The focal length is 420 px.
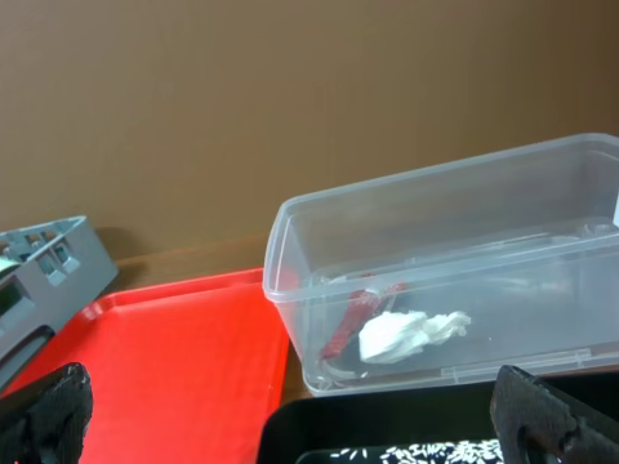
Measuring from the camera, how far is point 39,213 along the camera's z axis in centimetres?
65.9

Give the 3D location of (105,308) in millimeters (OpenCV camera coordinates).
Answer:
(-266, 100, 532)

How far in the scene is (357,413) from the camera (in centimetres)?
27.3

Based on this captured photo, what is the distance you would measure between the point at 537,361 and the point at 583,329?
1.49 inches

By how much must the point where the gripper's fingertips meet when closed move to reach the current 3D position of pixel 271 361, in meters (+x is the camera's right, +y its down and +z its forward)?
(-0.030, 0.082, 0.280)

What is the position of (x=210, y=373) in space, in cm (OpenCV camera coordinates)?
(-9.1, 13.0, 38.0)

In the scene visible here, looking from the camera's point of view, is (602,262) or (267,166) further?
(267,166)

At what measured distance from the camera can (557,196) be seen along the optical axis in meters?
0.425

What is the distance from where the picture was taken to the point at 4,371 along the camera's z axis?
16.91 inches

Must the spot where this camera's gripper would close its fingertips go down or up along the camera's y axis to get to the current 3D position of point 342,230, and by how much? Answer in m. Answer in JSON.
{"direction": "up", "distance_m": 0.037}

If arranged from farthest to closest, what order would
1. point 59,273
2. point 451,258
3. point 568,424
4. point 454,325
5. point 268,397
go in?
point 59,273
point 451,258
point 268,397
point 454,325
point 568,424

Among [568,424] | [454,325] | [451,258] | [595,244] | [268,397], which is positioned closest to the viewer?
[568,424]

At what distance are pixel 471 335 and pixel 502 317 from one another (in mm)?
25

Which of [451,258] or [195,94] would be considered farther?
[195,94]

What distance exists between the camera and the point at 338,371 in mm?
327

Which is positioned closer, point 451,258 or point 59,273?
point 451,258

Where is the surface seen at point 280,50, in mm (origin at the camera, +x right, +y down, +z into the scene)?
(-37, -231, 530)

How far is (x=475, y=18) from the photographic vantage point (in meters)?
0.504

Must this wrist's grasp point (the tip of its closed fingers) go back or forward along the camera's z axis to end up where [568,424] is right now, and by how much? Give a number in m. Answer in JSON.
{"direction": "back", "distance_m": 0.023}

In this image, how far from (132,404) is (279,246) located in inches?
7.70

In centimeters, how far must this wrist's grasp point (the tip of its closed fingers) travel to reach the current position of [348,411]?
20.0

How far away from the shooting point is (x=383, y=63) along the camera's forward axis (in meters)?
0.531

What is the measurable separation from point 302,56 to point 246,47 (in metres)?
0.072

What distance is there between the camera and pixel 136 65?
54.8 cm

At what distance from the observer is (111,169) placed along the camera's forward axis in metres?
0.617

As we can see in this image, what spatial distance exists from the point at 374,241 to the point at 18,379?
1.340 ft

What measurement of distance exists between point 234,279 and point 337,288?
9.74 inches
